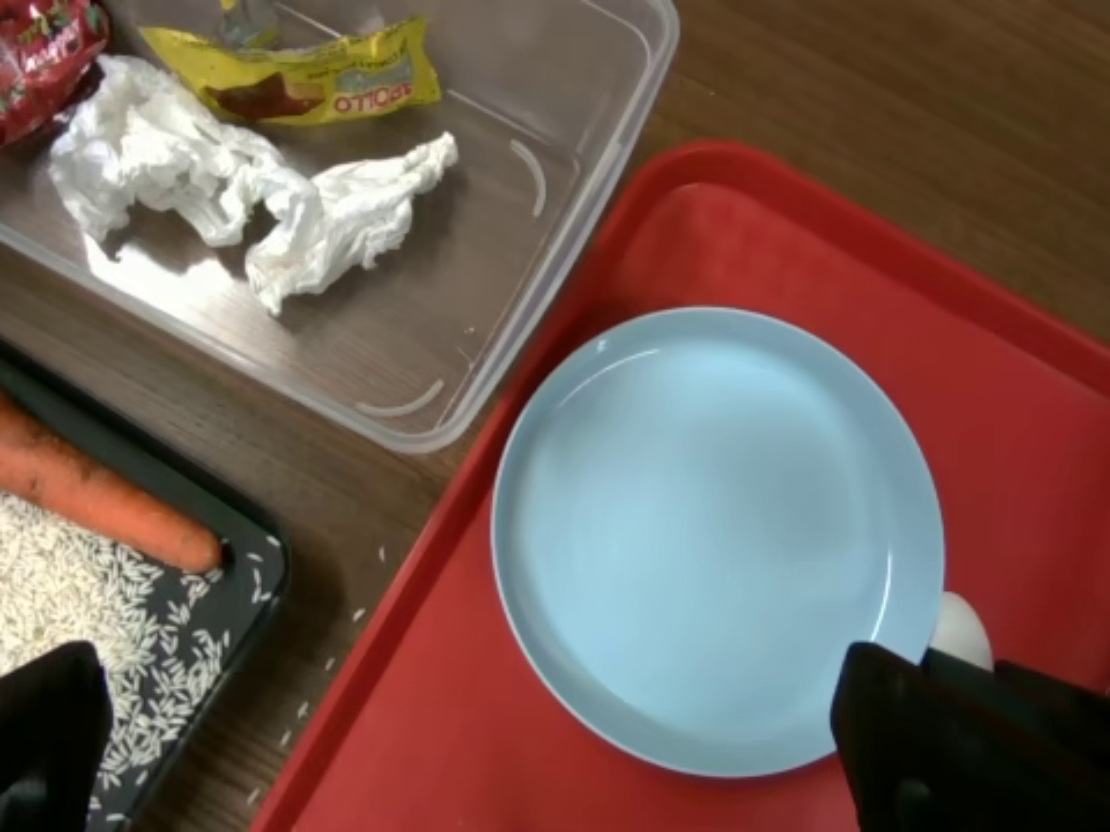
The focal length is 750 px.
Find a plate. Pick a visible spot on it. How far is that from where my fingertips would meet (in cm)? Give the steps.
Where the fingertips would meet: pixel (469, 684), depth ≈ 9.5 cm
Plate: pixel (720, 530), depth ≈ 31.8 cm
Forward = object depth - fingertip depth = 31.8 - 9.5 = 22.3 cm
Right of the fingertips ≈ 10.4 cm
Down from the fingertips ≈ 1.4 cm
Total distance = √(forward² + right² + down²) = √(22.3² + 10.4² + 1.4²) = 24.6 cm
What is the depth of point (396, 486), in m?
0.316
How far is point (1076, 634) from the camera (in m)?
0.322
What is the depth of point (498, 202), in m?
0.344
